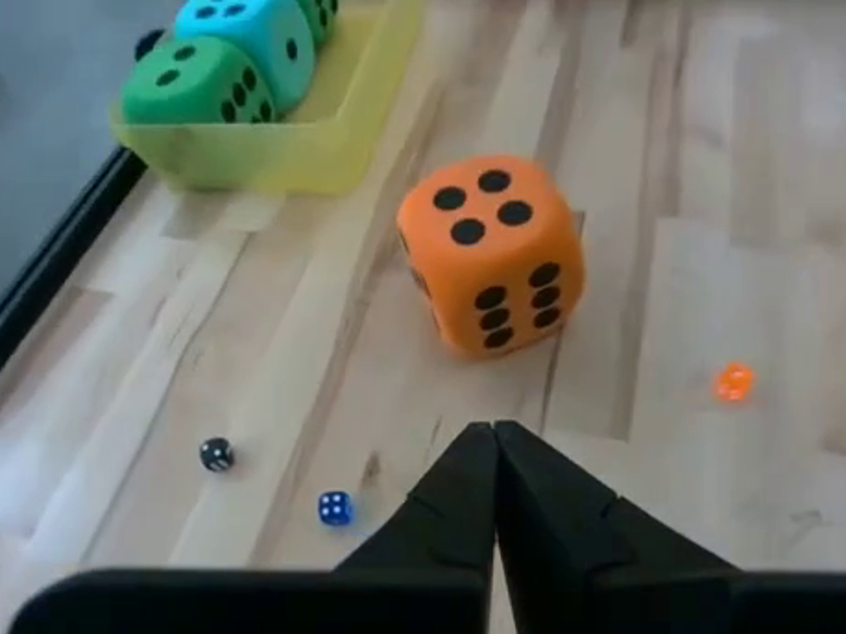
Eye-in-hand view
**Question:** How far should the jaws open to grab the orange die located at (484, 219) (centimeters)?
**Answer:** 8.1 centimeters.

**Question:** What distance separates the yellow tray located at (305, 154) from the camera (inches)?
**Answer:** 16.1 inches.

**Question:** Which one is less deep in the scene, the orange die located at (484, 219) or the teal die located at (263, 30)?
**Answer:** The orange die.

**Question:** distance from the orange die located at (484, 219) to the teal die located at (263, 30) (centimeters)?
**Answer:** 26.7 centimeters.

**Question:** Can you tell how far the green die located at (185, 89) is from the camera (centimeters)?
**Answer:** 39.9 centimeters.

